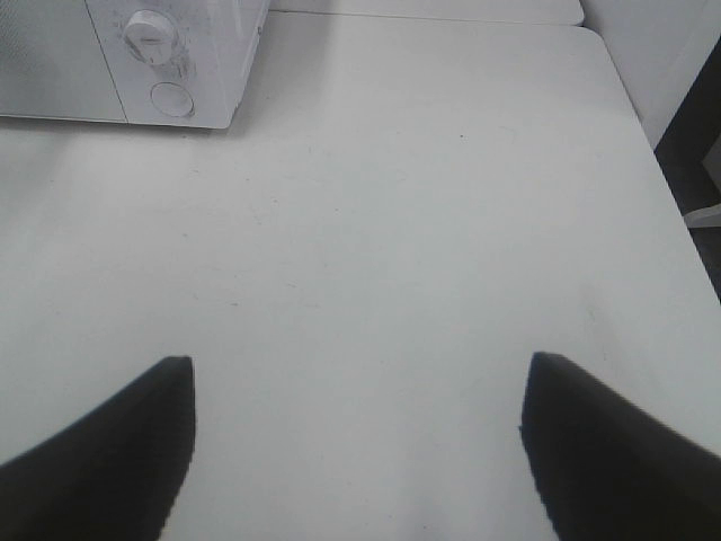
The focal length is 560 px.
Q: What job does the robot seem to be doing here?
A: No clear task can be made out, as the gripper is just over a mostly bare white surface with nothing visibly held.
Q: the depth at the white table at pixel (394,225)? Round it.
A: 47 cm
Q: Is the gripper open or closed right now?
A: It looks open.
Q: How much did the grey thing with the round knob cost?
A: The photo doesn't show a price, so I can't tell what it cost.
